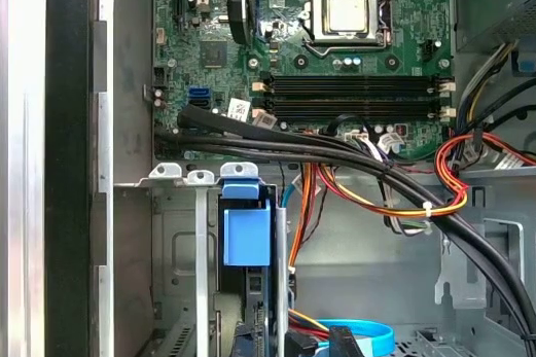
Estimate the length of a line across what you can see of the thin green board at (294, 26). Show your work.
True size ≈ 24.3 cm
Edge pixels: (155, 29), (449, 23)
Apparent size = √((449 − 155)² + (29 − 23)²) = 294 px
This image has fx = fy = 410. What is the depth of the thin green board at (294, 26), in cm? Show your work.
Distance = focal length × true size / apparent size = 410 × 24.3 / 294 = 33.9 cm
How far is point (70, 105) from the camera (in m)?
0.171
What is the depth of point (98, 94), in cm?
17.8
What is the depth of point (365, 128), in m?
0.319
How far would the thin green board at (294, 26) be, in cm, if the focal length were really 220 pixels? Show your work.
Distance = focal length × true size / apparent size = 220 × 24.3 / 294 = 18.2 cm
